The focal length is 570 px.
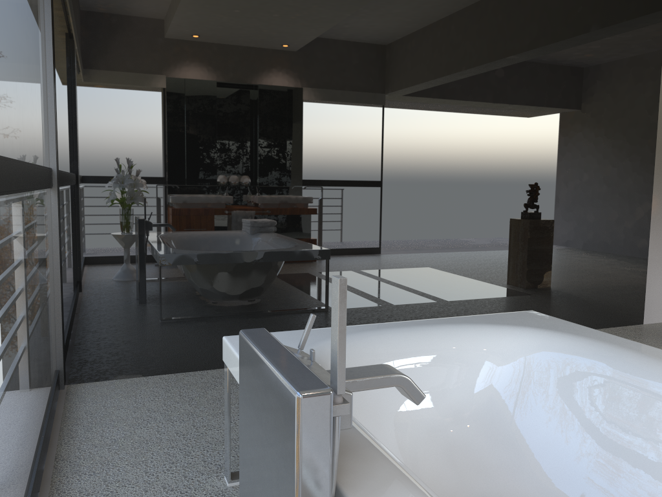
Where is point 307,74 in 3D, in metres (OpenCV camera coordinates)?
(-0.13, -0.94, 3.19)

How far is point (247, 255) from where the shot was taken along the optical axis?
3169 mm

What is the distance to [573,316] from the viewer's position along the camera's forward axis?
4.09 metres

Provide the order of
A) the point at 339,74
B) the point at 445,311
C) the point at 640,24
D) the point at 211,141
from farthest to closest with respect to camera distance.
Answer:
the point at 640,24
the point at 445,311
the point at 339,74
the point at 211,141

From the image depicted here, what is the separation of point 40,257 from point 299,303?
5.33ft

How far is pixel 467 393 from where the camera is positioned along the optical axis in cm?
206

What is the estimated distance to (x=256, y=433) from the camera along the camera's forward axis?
1.10m

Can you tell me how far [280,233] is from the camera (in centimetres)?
323

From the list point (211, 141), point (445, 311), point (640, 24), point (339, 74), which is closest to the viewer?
point (211, 141)

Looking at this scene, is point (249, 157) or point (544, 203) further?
point (544, 203)

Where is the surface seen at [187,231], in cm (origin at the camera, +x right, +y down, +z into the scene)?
(-76, -6, 303)

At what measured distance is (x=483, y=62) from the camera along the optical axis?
11.8 ft

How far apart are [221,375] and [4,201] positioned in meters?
1.39

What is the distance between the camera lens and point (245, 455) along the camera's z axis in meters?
1.19

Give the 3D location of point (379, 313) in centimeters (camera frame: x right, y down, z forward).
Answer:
(30, 43, 351)

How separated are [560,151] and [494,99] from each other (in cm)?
64

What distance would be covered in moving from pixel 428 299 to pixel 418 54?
1.50m

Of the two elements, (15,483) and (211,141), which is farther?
(211,141)

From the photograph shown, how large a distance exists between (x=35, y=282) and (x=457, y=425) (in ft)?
8.35

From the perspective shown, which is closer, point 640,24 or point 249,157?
point 249,157

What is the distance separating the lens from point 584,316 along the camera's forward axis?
4.13 metres

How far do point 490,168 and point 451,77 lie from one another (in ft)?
2.07

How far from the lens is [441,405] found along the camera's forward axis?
2.03 m
